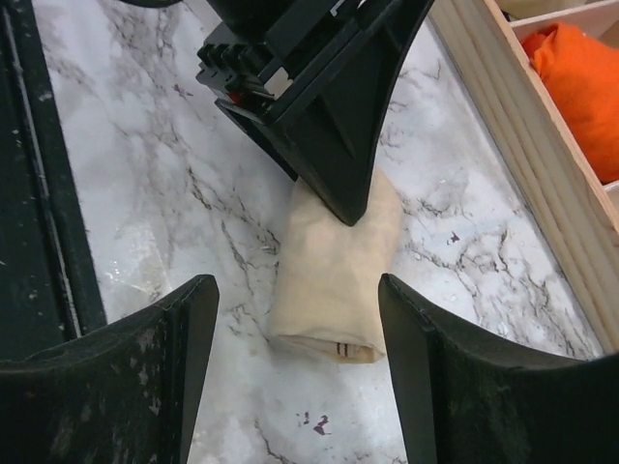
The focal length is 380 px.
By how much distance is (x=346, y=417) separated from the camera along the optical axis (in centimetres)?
20.7

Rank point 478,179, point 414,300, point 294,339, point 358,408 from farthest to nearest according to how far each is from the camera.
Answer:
point 478,179 → point 358,408 → point 294,339 → point 414,300

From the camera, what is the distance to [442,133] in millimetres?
258

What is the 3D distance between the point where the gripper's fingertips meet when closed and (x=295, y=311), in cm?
3.6

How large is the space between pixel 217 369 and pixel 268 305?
44 mm

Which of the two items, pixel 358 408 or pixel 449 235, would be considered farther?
pixel 449 235

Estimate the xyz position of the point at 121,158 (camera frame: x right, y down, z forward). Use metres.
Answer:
(-0.117, -0.047, 0.231)

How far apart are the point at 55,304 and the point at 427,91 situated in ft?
0.886

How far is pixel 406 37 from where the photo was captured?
0.492 feet

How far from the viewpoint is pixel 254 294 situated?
0.218 m

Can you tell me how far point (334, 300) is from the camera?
0.178 meters

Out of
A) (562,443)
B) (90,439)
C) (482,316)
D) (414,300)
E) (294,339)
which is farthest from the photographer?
(482,316)

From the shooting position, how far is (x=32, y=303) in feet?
0.675

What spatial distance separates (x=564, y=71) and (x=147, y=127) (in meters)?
0.251

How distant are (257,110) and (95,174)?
0.144 metres

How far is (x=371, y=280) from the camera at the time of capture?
18.4 cm

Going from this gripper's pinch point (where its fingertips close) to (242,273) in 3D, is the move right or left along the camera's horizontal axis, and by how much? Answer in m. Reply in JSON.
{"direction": "left", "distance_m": 0.035}

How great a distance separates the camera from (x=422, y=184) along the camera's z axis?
0.247 meters

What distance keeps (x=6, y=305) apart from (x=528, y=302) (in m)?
0.303

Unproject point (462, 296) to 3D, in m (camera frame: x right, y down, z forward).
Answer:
(0.092, 0.038, 0.231)

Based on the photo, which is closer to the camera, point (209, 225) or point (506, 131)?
point (209, 225)

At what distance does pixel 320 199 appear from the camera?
19.4 cm

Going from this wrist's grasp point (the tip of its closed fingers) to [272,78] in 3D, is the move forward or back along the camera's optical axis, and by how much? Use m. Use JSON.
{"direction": "back", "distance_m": 0.019}

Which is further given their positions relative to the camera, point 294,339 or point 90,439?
point 294,339

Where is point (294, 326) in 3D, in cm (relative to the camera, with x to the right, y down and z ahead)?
(-0.9, 4.3, 17.9)

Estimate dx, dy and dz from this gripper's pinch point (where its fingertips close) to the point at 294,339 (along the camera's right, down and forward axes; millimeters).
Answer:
(-3, 31, 35)

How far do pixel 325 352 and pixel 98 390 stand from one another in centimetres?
13.7
